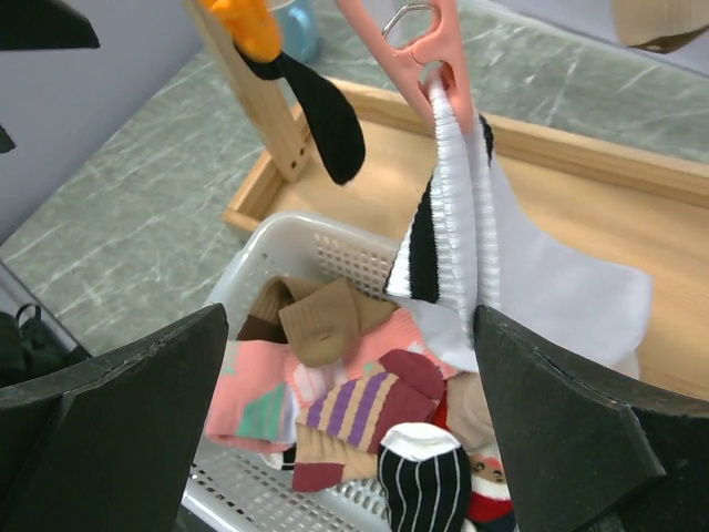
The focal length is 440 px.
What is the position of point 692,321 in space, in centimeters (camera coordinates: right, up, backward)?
(31.7, -5.6, -41.3)

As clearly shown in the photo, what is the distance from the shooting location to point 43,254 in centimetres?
60.4

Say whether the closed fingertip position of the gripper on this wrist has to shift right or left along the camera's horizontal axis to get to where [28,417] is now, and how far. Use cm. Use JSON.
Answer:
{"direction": "left", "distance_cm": 4.4}

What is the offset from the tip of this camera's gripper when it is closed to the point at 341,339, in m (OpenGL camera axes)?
(-0.016, -0.056, -0.276)

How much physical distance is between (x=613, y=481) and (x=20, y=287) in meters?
0.723

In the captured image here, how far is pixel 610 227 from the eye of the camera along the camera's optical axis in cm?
46.6

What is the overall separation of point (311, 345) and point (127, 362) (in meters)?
0.329

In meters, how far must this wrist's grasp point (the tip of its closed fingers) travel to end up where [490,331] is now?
0.047

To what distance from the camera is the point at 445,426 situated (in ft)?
1.278

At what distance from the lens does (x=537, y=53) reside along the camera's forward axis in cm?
58.9

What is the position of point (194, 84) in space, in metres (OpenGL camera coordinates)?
(-0.270, 0.286, -0.691)

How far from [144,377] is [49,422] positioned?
29 millimetres

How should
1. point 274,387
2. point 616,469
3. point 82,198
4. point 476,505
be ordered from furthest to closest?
point 82,198 → point 274,387 → point 476,505 → point 616,469

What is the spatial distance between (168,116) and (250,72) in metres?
0.319

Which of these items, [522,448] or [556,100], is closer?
[522,448]

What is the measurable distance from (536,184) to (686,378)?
0.802ft

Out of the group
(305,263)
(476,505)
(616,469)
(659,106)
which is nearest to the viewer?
(616,469)

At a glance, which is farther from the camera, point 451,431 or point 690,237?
point 690,237

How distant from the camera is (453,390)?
0.398 meters

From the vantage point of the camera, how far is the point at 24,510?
67 millimetres

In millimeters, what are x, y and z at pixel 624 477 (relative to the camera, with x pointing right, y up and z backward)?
(39, -32, -64)

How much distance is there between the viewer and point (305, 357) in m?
0.416

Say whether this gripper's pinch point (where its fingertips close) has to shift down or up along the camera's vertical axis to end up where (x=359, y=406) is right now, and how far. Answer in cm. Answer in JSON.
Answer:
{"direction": "down", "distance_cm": 11.3}

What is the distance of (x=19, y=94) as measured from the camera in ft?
1.926

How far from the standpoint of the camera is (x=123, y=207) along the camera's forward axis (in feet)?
2.004

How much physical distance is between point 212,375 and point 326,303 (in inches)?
11.55

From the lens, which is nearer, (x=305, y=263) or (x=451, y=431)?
(x=451, y=431)
